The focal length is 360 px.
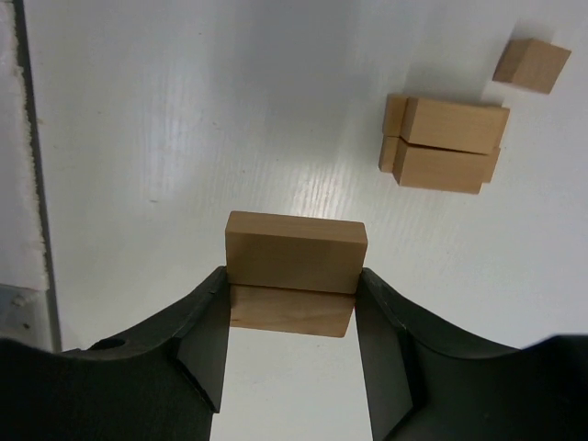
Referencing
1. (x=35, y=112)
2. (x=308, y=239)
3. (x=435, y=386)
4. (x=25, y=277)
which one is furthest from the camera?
(x=25, y=277)

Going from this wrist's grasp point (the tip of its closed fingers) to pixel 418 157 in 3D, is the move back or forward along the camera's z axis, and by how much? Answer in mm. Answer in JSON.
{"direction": "forward", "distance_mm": 64}

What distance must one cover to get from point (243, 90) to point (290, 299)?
15.5 centimetres

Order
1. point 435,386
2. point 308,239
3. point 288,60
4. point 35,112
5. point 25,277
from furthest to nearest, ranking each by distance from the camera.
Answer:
point 25,277
point 35,112
point 288,60
point 308,239
point 435,386

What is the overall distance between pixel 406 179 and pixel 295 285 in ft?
0.382

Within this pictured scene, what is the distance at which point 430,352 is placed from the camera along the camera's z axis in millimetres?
65

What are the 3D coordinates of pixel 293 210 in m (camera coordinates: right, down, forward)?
(-0.005, -0.011, 0.272)

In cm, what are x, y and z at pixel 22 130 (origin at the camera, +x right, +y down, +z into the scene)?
(-19.7, -6.7, 25.3)

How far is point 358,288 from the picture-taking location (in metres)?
0.138

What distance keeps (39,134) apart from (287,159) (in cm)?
18.0

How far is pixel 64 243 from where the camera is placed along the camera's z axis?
294 millimetres

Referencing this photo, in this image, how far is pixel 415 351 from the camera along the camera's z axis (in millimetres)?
74

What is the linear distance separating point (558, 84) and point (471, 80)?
0.178 ft

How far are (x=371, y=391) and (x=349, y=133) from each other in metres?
0.173

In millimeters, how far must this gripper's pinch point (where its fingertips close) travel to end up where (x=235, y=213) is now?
37

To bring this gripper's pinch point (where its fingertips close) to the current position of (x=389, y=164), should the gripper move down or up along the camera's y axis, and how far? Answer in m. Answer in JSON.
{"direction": "up", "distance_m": 0.061}

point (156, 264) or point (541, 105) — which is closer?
point (541, 105)

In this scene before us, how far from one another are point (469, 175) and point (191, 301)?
18.1 cm

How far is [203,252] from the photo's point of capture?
0.290 metres

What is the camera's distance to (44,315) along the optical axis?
0.323 m

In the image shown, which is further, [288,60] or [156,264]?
[156,264]

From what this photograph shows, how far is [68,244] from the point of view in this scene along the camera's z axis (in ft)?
0.965

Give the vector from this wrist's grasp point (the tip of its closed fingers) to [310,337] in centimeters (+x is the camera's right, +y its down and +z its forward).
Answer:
(1.2, 7.8, 17.2)

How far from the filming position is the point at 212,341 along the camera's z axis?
0.359 ft

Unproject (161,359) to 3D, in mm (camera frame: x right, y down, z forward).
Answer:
(-27, 26, 70)

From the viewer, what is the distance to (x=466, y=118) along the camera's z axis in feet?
0.664

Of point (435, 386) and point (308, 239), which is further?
point (308, 239)
